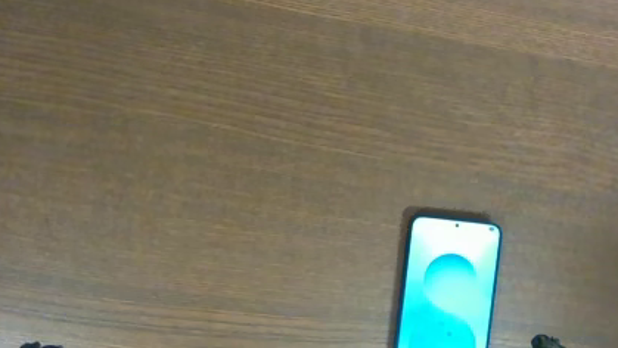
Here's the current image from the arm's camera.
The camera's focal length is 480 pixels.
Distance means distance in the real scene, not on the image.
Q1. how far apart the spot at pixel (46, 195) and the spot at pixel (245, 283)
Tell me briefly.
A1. About 16.8 cm, straight-line.

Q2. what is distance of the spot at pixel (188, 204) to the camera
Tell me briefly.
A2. Approximately 37.3 cm.

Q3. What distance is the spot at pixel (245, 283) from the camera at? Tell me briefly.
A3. Depth: 37.3 cm.

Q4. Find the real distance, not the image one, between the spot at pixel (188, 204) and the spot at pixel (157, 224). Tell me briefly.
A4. Straight line: 2.9 cm.

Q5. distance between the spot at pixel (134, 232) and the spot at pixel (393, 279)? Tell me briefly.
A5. approx 20.8 cm

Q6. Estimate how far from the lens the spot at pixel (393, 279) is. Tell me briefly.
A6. Estimated at 38.4 cm.

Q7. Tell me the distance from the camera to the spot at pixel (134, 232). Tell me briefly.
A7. Its depth is about 36.8 cm.

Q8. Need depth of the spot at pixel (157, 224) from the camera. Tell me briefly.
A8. That's 37.0 cm.

